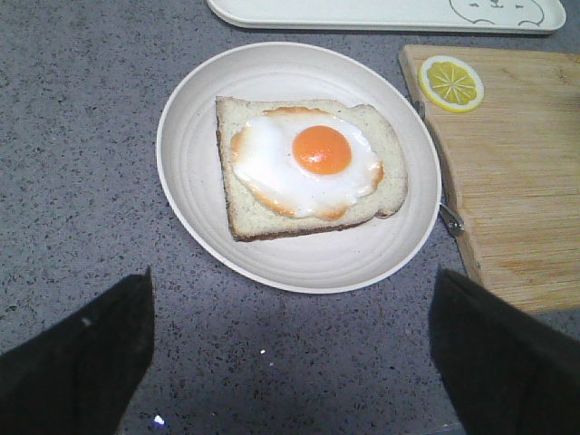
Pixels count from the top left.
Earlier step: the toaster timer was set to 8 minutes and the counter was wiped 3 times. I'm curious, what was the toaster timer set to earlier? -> The toaster timer was set to 8 minutes.
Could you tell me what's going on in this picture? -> A slice of bread topped with a fried egg sits on a round, pale plate on a dark speckled surface, with a wooden board, a lemon slice and part of a white tray nearby.
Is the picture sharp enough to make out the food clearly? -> Yes, the food is clear.
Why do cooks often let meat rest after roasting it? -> Resting helps the meat hold on to its juices when it is cut.
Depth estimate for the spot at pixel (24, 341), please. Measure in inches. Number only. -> 9.5
